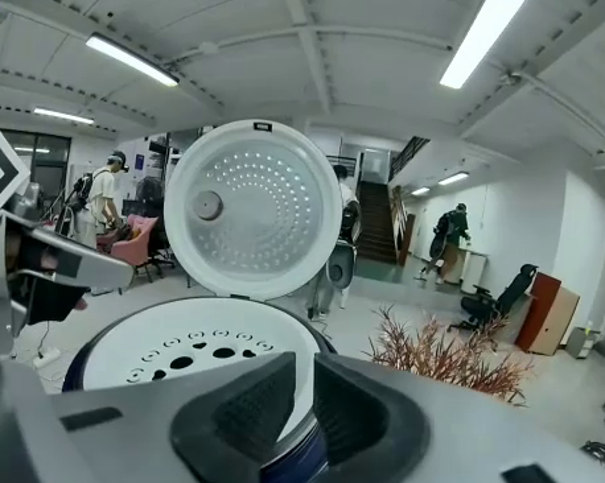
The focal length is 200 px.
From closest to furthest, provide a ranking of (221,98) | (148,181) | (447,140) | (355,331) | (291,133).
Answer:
(291,133) → (355,331) → (447,140) → (221,98) → (148,181)

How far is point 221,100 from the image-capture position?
2.899 metres

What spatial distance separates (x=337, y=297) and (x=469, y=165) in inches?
156.12

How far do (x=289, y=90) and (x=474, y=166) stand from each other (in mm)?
3945

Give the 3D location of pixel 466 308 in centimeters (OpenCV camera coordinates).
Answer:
(199.9, 77.9, 190.4)

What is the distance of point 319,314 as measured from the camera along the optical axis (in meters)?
2.156

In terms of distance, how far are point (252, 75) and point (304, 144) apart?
290.5 cm

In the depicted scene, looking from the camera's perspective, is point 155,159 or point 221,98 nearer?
point 221,98

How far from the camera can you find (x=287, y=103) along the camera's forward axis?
2.836 m

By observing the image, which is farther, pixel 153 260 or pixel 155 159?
pixel 155 159

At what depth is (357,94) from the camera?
7.686 ft

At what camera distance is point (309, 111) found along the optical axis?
2.782 metres

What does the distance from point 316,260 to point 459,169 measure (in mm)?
4978

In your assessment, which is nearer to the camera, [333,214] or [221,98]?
[333,214]

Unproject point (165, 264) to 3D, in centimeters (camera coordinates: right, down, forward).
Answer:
(-224.9, 34.9, 289.0)

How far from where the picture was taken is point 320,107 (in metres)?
2.738

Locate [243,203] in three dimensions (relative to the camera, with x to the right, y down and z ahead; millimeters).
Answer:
(-87, -57, 288)

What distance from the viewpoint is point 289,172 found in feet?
0.936

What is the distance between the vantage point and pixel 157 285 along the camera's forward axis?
2.230 meters

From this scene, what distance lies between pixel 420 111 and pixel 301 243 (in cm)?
321.3

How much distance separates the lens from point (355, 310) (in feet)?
7.807

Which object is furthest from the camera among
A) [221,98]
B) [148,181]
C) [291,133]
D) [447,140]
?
[148,181]
